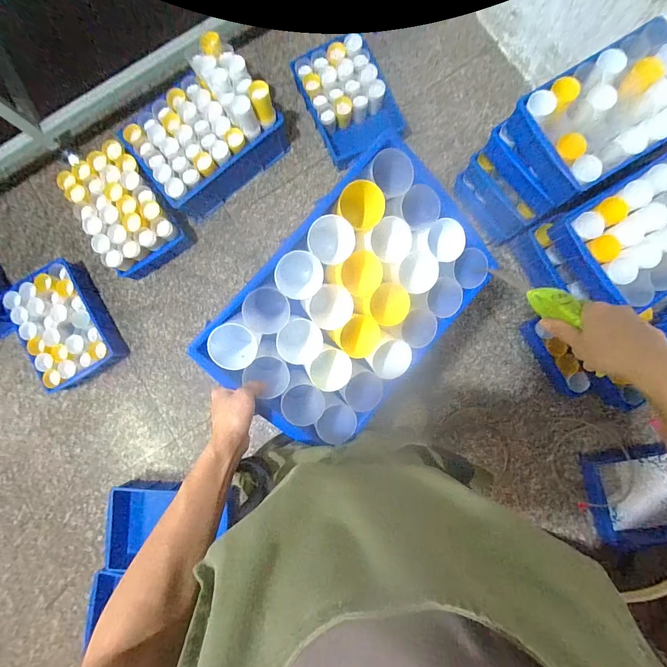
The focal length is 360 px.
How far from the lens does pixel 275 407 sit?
1.655 feet

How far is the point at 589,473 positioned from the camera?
120.8 cm

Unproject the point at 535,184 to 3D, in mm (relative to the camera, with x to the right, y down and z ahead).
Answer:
(532, -395, 956)

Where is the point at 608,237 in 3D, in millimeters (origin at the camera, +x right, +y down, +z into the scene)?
(633, -220, 832)

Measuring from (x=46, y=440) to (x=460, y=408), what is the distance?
4.925ft

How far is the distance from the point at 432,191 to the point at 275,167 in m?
0.937

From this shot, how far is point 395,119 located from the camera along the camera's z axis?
4.017ft

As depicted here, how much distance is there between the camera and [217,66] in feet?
3.440

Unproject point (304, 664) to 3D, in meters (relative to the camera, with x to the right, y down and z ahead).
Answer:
(-0.012, 0.142, 0.155)

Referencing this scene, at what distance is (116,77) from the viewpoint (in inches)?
50.76

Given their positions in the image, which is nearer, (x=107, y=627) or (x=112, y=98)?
(x=107, y=627)

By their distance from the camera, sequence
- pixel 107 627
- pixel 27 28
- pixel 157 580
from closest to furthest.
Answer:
pixel 107 627, pixel 157 580, pixel 27 28

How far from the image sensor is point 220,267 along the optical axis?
4.361ft

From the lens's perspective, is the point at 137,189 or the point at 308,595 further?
the point at 137,189

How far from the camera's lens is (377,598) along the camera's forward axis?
0.598ft

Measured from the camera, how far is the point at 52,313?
125.0cm

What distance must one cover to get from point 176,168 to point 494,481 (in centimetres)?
144.3

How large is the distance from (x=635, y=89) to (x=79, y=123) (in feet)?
5.433

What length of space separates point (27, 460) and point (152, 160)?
3.812 feet

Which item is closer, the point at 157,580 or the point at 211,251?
the point at 157,580

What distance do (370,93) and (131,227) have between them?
89.5cm

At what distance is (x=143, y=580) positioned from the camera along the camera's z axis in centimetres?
31.3

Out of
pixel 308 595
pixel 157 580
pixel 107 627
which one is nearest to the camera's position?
pixel 308 595
